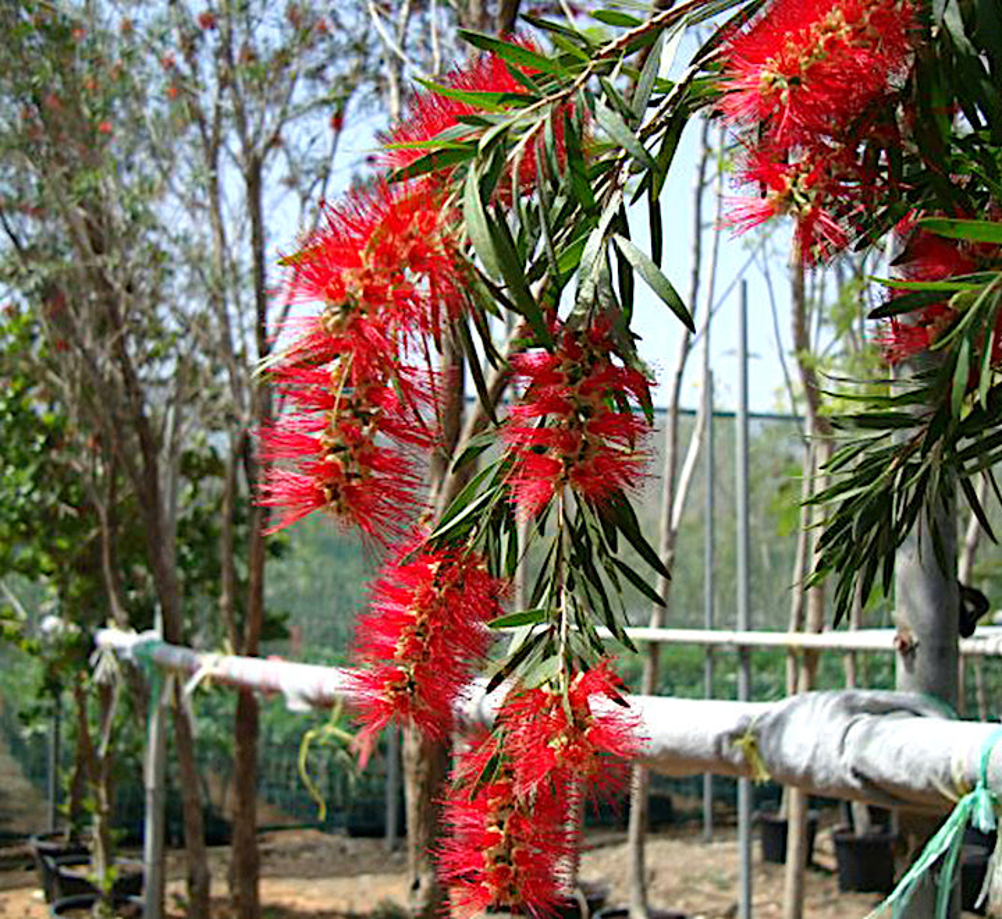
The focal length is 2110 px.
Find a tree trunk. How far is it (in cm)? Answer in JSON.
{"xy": [928, 646], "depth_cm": 366.8}
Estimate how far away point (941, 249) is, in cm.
273.2
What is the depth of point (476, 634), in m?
2.600
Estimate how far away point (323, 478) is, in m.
2.433
